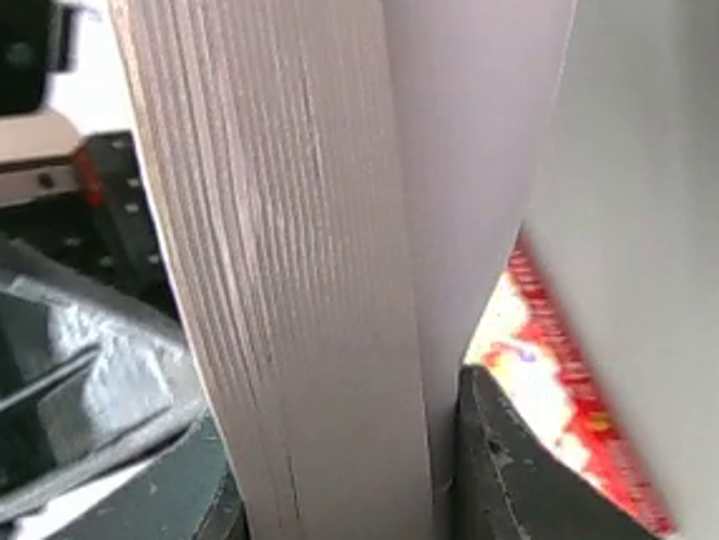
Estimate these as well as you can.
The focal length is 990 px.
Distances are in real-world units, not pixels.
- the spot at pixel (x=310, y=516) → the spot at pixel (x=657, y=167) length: 286 mm
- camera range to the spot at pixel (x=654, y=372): 390 mm
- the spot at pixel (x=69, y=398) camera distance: 227 mm
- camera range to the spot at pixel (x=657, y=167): 355 mm
